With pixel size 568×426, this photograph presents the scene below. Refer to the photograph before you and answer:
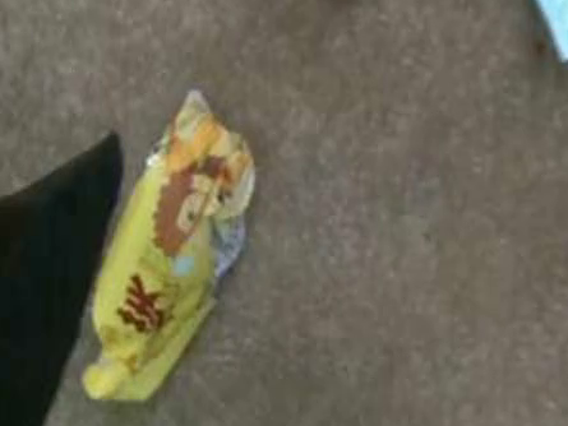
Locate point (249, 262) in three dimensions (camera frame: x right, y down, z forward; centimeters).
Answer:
(-1.6, 1.7, 30.5)

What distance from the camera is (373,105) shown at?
29.6 centimetres

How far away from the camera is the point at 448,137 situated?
285mm

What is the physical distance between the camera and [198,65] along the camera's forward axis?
0.316m

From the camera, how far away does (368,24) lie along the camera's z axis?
0.299 meters

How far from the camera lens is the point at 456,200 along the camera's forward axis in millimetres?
282

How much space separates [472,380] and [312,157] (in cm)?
10.7

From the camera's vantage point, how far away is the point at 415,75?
0.292m

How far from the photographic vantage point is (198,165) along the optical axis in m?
0.273

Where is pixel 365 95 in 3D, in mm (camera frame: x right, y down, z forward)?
(40, -43, 298)

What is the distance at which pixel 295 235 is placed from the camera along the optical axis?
0.301m

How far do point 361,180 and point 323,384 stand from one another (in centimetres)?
7.4

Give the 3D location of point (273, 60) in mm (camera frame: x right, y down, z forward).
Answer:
(-5, -58, 309)

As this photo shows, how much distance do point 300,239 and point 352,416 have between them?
6.6 centimetres

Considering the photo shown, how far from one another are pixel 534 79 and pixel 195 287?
0.555 feet

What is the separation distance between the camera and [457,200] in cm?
28.2

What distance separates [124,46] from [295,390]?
0.520 ft

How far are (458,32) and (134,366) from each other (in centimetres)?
18.8
